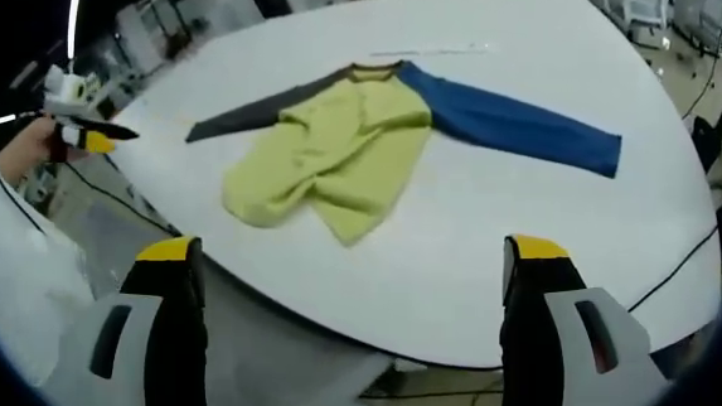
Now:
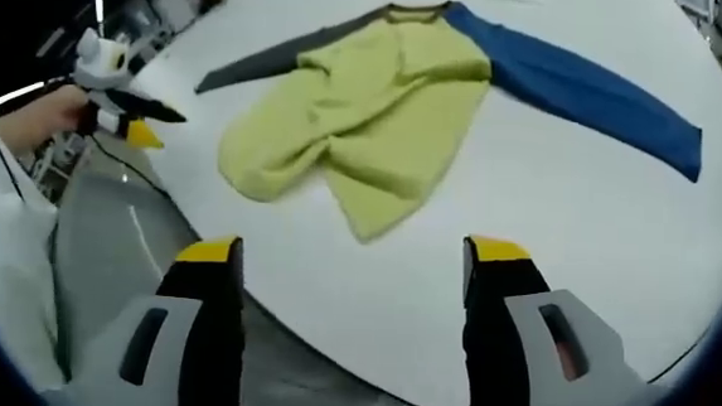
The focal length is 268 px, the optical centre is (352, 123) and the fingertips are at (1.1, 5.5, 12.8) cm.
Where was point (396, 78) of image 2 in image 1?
[360, 130]
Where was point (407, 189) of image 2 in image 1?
[374, 209]
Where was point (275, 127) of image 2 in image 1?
[267, 172]
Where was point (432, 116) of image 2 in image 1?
[389, 156]
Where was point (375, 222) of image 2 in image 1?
[353, 233]
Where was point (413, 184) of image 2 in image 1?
[379, 205]
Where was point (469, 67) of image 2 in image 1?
[415, 117]
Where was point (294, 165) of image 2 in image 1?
[288, 199]
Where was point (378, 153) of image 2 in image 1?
[351, 186]
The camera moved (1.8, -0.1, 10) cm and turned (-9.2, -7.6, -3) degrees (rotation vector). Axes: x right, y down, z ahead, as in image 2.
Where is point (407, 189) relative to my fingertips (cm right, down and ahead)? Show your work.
Same point in image 1: (374, 209)
Lens distortion: too large to triangulate
Depth ~ 21.9 cm
Right of the camera ~ 4.7 cm
Down from the camera ~ 5.7 cm
From the fingertips = (right, down, depth) - fingertips = (4.7, 5.7, 21.9) - (1.1, 5.5, 12.8) = (3.6, 0.2, 9.1) cm
Is that point where the fingertips would close? no
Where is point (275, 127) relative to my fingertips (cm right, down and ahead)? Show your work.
Same point in image 1: (267, 172)
Lens distortion: too large to triangulate
Depth ~ 34.9 cm
Right of the camera ~ -10.3 cm
Down from the camera ~ 0.7 cm
From the fingertips = (right, down, depth) - fingertips = (-10.3, 0.7, 34.9) - (1.1, 5.5, 12.8) = (-11.4, -4.8, 22.1) cm
Is that point where the fingertips would close? no
